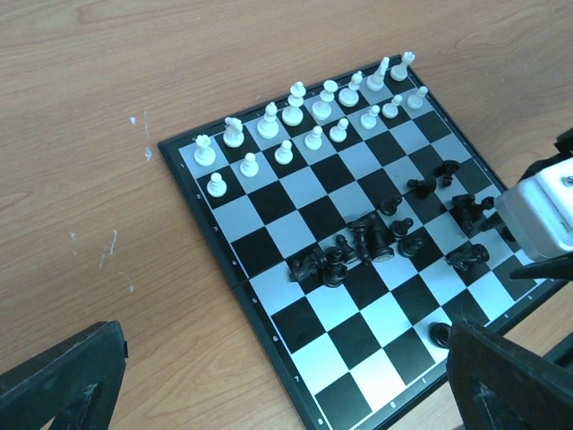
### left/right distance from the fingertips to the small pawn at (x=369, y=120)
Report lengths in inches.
Roughly 3.1 inches right for the small pawn at (x=369, y=120).

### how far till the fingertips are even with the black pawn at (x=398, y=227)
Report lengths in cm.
19.5 centimetres more.

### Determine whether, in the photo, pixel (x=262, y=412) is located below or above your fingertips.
In the photo, pixel (x=262, y=412) is below the fingertips.

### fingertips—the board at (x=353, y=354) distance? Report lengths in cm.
Around 18.7 centimetres, I'd say.

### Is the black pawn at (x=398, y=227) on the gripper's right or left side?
Right!

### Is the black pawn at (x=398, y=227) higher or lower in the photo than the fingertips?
The black pawn at (x=398, y=227) is higher in the photo.

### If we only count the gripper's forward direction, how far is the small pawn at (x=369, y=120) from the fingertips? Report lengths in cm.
Approximately 27.0 centimetres.

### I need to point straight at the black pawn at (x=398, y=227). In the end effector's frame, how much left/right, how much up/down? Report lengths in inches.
To center the black pawn at (x=398, y=227) on the tool axis, the gripper moves 3.8 inches right and 2.5 inches down.

